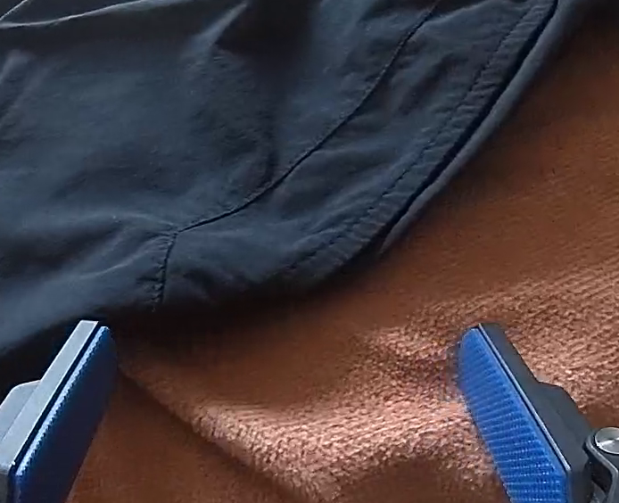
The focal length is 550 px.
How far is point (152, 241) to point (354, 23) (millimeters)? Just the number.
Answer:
93
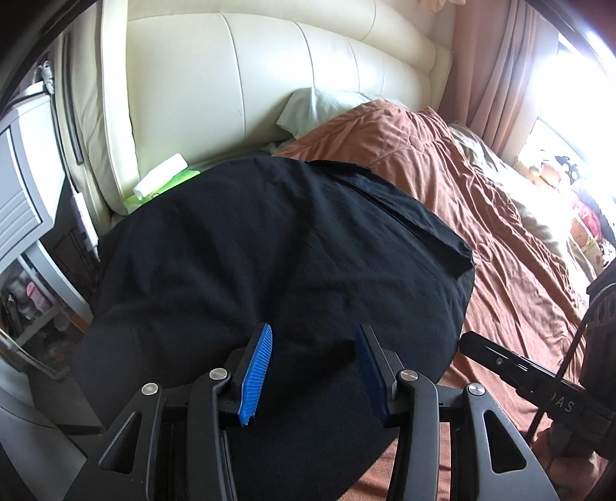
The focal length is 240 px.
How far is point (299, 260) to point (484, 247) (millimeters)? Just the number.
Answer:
572
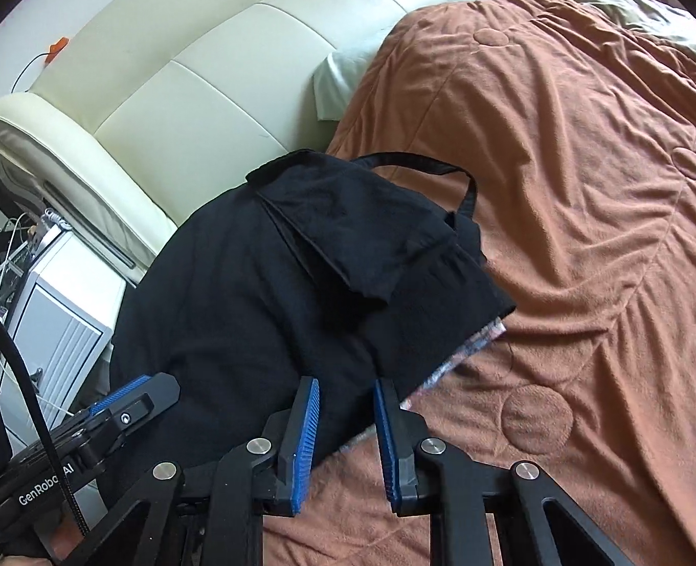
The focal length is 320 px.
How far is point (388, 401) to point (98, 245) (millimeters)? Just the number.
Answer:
579
